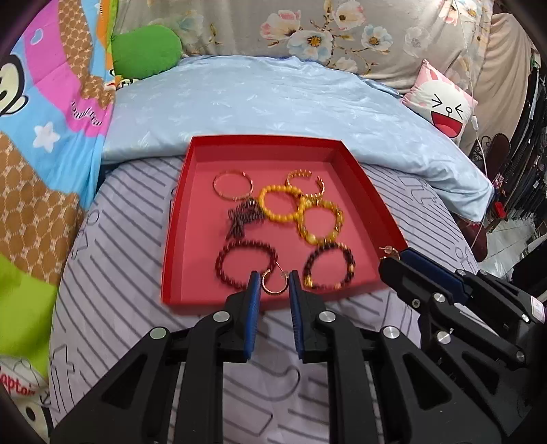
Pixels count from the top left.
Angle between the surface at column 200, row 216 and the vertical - 89°
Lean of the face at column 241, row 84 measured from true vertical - 89°
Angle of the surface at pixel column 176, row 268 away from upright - 4°
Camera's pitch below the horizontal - 51°
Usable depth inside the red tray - 4.4 centimetres
